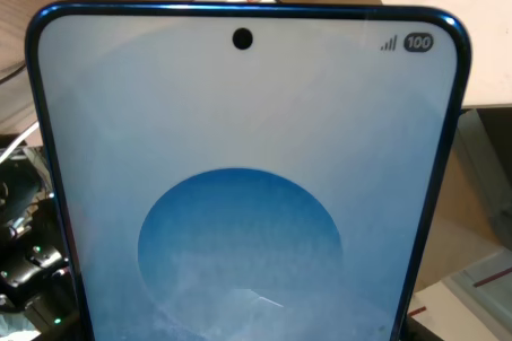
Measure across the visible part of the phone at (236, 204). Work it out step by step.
Real size: about 7.5 cm
Edges: (58, 203), (433, 206)
Apparent size = sqrt((433 - 58)^2 + (206 - 203)^2) = 375 px
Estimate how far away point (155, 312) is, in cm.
8.5
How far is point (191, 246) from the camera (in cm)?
7.8
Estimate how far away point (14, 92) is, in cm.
44.9
